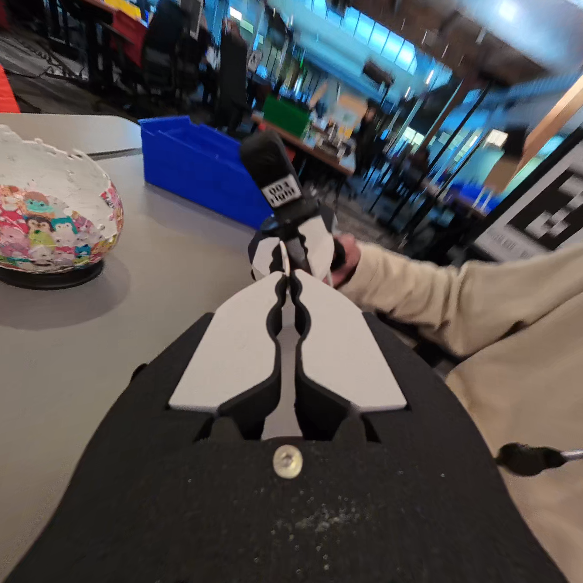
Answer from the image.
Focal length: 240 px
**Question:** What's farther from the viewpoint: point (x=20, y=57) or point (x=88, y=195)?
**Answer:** point (x=20, y=57)

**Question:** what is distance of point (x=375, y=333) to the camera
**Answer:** 9 cm

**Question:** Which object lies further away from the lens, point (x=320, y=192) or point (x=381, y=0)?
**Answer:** point (x=381, y=0)

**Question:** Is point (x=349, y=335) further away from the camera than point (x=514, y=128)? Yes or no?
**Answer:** no

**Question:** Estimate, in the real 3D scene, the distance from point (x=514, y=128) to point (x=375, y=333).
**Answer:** 271 cm

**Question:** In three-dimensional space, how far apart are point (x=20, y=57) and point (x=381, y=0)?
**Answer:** 580 cm

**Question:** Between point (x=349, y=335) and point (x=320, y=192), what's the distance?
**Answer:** 373 cm

